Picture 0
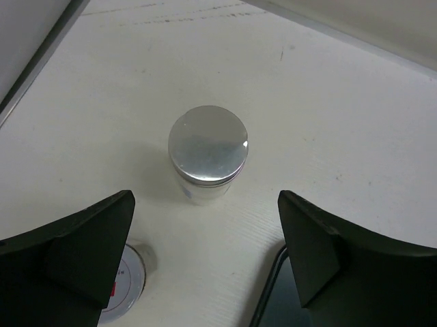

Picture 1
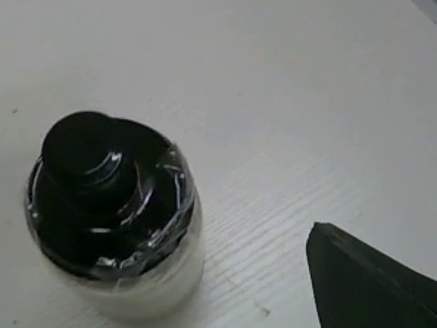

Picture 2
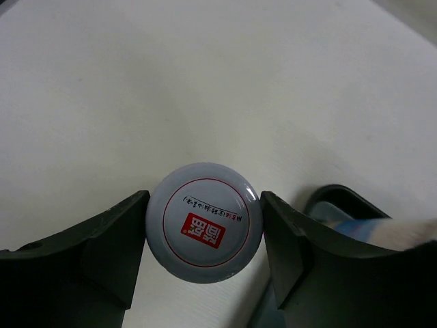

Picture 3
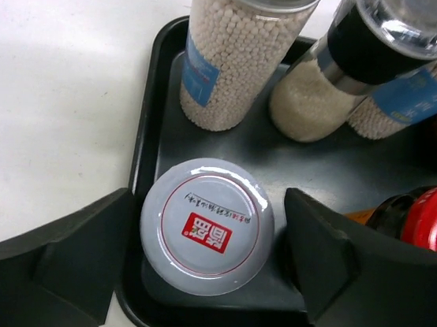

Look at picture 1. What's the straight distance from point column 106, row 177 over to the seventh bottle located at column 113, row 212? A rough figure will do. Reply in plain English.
Close to 2 centimeters.
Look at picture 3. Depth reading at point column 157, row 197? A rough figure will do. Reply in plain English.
Approximately 14 centimeters.
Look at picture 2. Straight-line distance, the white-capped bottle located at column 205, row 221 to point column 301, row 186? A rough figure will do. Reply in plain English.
About 21 centimeters.
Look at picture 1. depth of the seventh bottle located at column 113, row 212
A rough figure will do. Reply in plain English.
I'd say 18 centimeters.
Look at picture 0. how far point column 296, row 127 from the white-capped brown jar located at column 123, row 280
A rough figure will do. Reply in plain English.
I get 28 centimeters.
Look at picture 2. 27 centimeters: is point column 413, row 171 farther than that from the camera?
yep
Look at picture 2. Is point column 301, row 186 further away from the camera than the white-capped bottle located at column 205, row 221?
yep
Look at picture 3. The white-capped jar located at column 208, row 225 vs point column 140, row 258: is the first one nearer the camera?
yep
